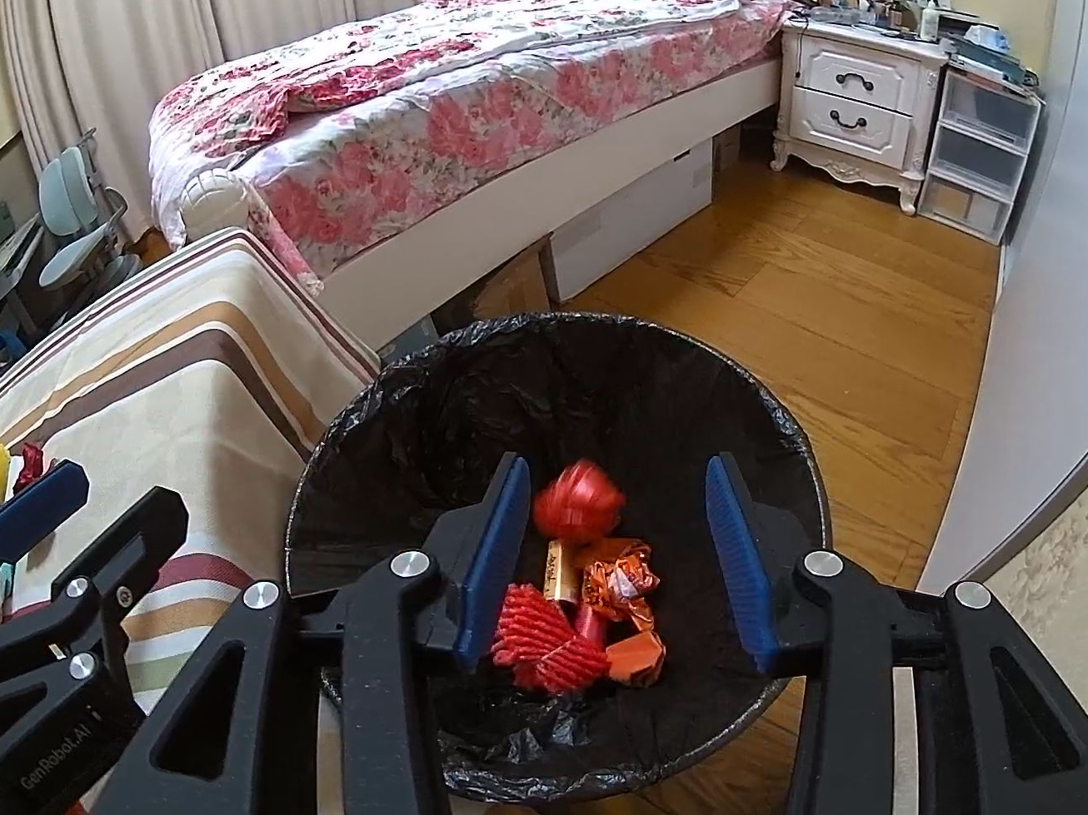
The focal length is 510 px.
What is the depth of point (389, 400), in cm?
28.2
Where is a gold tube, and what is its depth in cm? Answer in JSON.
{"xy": [563, 572], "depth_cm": 29.4}
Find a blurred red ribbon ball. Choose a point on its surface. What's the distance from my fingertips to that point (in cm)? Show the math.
Where the fingertips would meet: pixel (623, 481), depth ≈ 12.9 cm
Blurred red ribbon ball: pixel (576, 507), depth ≈ 30.7 cm
Forward = object depth - fingertip depth = 30.7 - 12.9 = 17.8 cm
Right of the fingertips ≈ -2.8 cm
Down from the fingertips ≈ 6.7 cm
Total distance = √(forward² + right² + down²) = √(17.8² + (-2.8)² + 6.7²) = 19.2 cm
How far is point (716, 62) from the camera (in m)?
1.182
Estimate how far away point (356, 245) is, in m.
0.675
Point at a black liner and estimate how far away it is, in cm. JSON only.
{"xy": [418, 403], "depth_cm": 29.6}
